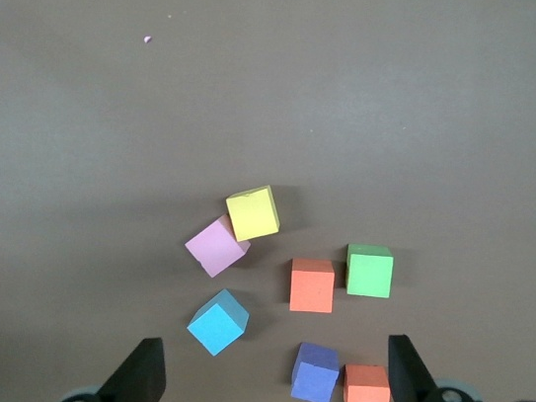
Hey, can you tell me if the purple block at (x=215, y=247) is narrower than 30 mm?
No.
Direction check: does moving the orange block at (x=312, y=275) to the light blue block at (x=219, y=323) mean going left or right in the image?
Left.
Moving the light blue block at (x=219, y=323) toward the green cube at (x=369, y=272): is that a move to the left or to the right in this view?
Right.
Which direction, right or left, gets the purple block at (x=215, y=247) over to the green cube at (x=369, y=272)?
Right.
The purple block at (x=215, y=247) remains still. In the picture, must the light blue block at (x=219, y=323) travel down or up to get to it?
Up.
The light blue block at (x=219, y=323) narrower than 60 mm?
No.
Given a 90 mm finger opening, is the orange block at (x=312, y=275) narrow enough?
Yes.
